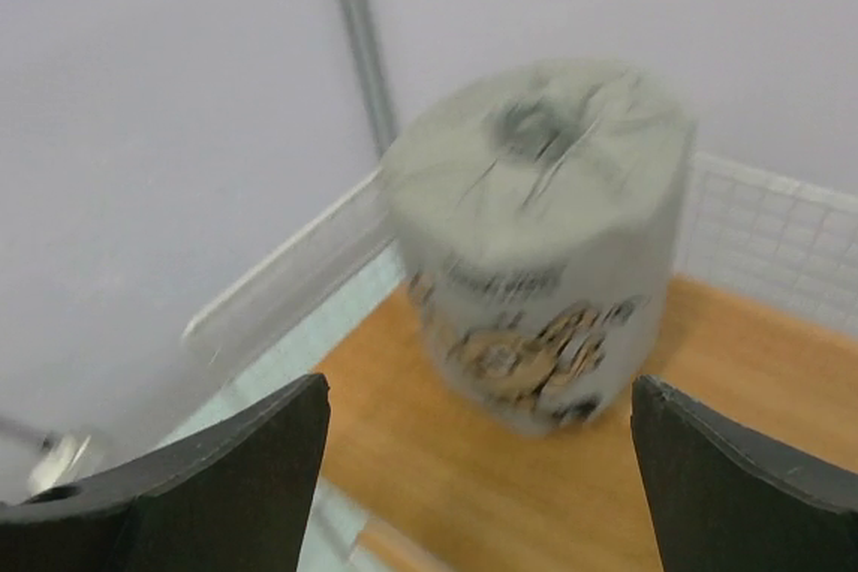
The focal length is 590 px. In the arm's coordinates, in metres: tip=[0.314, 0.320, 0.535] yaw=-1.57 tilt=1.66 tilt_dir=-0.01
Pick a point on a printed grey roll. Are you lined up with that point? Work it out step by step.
Printed grey roll: pixel (532, 187)
Spot straight below the gripper: (507, 547)
Error right in the image ~ 0.019 m
Error up in the image ~ 0.059 m
Image right, in the arm's axes = (cos(yaw), sin(yaw)) = (cos(-1.57), sin(-1.57)) = (0.001, -1.000)
Image up, in the arm's axes = (-sin(yaw), cos(yaw)) = (1.000, 0.001)
Move = error right * image right + error up * image up = 0.019 * (0.001, -1.000) + 0.059 * (1.000, 0.001) = (0.059, -0.019) m
Target = tip + move = (0.314, 0.320) + (0.059, -0.019) = (0.373, 0.301) m
Distance to move = sqrt(0.059**2 + (-0.019)**2) = 0.062 m
Lined up (within 0.02 m)? 0.062 >= 0.02, so no
